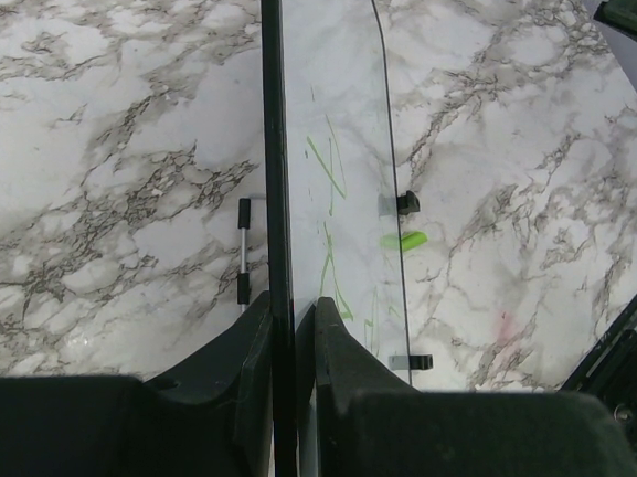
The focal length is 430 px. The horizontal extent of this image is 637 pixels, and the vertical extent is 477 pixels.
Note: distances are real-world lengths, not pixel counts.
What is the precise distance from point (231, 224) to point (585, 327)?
0.43m

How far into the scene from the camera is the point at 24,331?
30.3 centimetres

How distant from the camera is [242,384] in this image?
79 mm

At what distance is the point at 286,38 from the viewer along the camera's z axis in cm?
15.2

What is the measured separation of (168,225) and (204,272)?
0.05m

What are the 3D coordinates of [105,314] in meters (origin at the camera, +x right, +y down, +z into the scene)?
(-0.163, 0.058, 0.325)

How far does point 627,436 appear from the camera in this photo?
19.04 inches

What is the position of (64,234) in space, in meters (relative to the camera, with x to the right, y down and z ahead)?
(-0.194, -0.003, 0.325)

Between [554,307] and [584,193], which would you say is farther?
[584,193]

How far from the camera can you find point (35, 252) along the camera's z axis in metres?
0.32

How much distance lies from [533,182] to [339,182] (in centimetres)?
40.5

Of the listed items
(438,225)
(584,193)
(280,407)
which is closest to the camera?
(280,407)

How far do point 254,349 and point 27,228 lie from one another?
0.30m

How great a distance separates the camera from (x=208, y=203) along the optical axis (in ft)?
1.22

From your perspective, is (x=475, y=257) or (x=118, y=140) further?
(x=475, y=257)

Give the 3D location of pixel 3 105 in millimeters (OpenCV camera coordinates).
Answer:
(-242, -102, 329)

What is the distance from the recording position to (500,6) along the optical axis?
560 millimetres

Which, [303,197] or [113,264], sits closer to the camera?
[303,197]

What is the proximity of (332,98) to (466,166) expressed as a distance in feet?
1.06

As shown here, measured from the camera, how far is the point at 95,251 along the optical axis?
0.33 meters

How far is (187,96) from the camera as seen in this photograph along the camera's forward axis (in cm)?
38.4

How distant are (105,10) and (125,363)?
11.76 inches

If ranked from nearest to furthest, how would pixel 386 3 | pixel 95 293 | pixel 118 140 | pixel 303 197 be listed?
pixel 303 197
pixel 95 293
pixel 118 140
pixel 386 3
